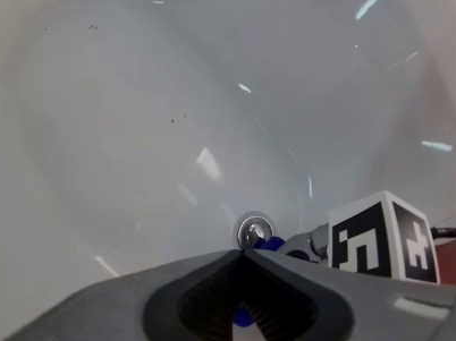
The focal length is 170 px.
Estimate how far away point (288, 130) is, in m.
0.318
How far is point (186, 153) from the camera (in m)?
0.276
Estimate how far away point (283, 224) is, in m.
0.310
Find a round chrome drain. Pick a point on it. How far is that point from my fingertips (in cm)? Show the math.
Where the fingertips would meet: at (255, 250), depth ≈ 11.0 cm
Round chrome drain: at (254, 227), depth ≈ 29.4 cm
Ahead = object depth - fingertip depth = 29.4 - 11.0 = 18.4 cm
Right of the fingertips ≈ 1.1 cm
Down from the fingertips ≈ 4.4 cm
Straight-line distance = √(ahead² + right² + down²) = √(18.4² + 1.1² + 4.4²) = 19.0 cm
